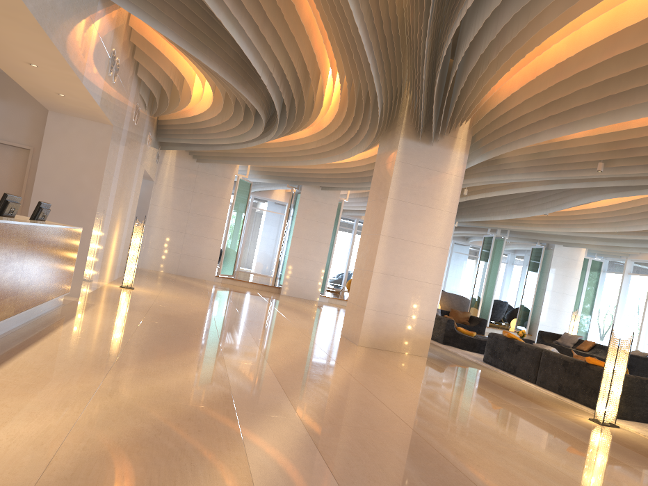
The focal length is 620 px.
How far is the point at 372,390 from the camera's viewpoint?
21.2ft

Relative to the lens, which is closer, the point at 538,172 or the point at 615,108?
the point at 615,108

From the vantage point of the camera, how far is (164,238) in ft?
62.5

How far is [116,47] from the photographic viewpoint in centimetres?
839

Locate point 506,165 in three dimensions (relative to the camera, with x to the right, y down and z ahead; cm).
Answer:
(346, -146, 1164)

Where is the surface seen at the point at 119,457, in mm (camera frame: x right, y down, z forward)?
(-1073, 1131, 3238)

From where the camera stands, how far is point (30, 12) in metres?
4.72

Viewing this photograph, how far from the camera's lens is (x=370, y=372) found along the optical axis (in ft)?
25.0

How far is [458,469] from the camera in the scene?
13.7 ft

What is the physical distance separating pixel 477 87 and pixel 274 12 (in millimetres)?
3011

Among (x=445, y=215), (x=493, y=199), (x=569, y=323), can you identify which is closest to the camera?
(x=445, y=215)

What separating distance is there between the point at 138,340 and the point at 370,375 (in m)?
2.73

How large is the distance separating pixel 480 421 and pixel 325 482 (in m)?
2.94

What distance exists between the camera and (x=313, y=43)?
26.6 feet

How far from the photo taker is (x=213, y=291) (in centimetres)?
1538

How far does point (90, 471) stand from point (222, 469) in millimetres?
690

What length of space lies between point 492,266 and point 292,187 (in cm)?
771

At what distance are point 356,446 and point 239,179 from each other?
1594 centimetres

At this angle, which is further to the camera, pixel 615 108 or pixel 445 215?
pixel 445 215

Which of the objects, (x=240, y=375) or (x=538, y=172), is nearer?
(x=240, y=375)

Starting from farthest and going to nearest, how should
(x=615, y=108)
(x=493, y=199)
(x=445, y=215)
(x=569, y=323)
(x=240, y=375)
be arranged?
(x=569, y=323) → (x=493, y=199) → (x=445, y=215) → (x=615, y=108) → (x=240, y=375)

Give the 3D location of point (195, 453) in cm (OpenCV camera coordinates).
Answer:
(-74, 121, 351)

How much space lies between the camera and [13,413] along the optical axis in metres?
3.63
